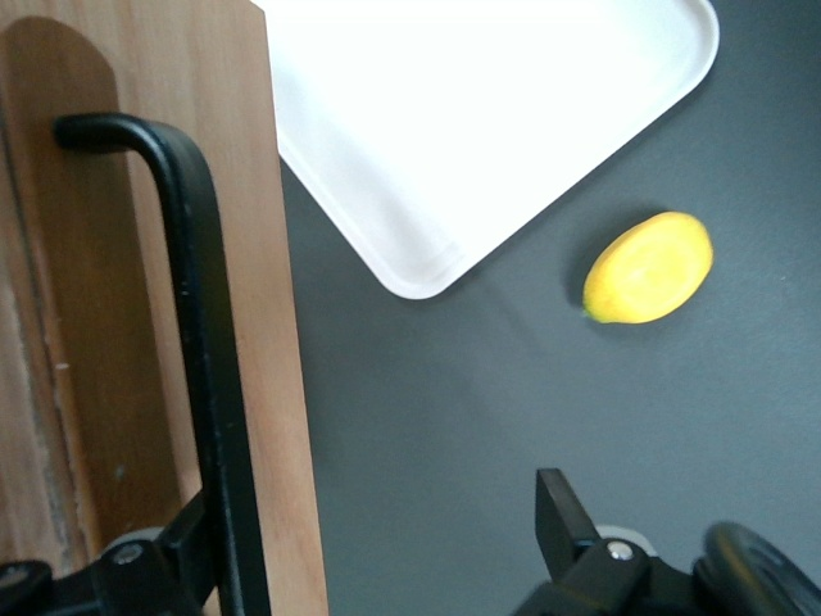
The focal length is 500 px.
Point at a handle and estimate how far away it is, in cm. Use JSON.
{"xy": [194, 321], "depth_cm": 10.7}
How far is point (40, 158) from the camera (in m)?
0.11
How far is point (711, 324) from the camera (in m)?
0.34
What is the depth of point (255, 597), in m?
0.12
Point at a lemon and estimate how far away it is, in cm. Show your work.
Location: (648, 267)
Opposite edges: (587, 313), (707, 232)
Size in pixels = √((707 − 587)² + (313 − 232)²) = 145 px
True size ≈ 8.6 cm
Depth = focal length × true size / size in pixels = 500 × 8.6 / 145 = 29.7 cm
